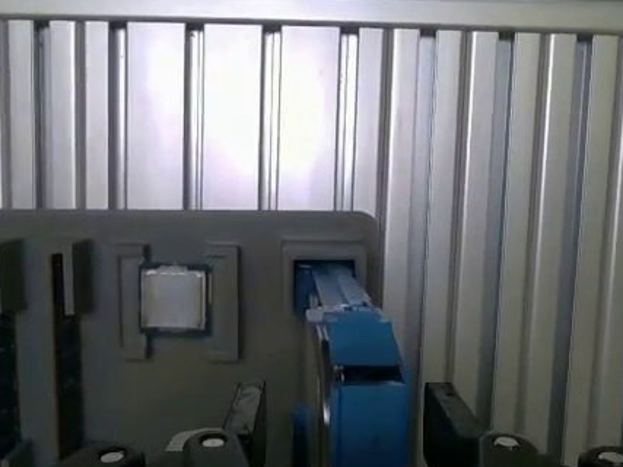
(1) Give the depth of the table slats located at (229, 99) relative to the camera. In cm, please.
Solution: Around 29.4 cm.
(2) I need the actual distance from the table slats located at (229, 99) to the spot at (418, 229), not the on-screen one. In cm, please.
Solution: Close to 11.8 cm.
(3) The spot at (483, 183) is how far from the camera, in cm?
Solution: Roughly 29.9 cm from the viewpoint.
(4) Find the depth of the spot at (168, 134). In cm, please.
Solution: About 29.5 cm.
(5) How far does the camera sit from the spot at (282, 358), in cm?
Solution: The spot at (282, 358) sits about 29.7 cm away.
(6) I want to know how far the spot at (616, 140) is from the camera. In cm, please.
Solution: Maybe 29.9 cm.
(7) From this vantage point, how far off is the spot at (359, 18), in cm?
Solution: Roughly 29.0 cm.
